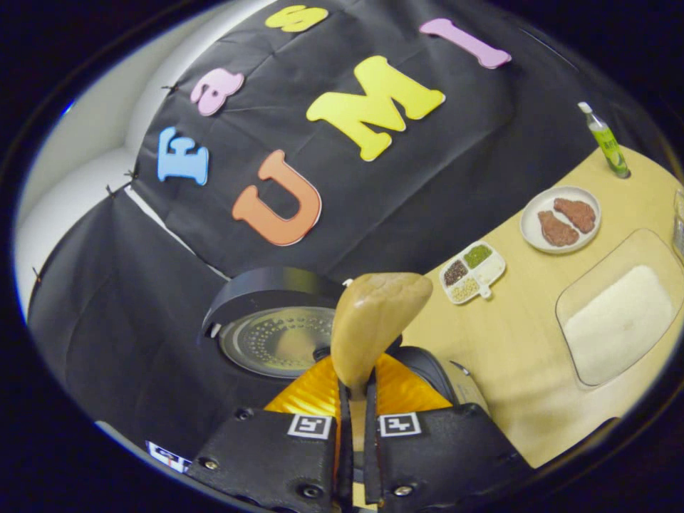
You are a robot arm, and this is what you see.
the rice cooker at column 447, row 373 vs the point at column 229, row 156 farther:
point at column 229, row 156
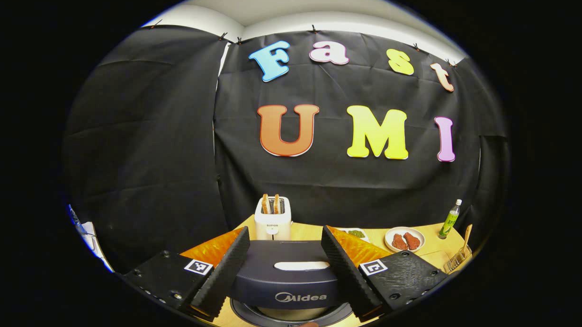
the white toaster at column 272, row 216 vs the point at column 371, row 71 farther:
point at column 371, row 71
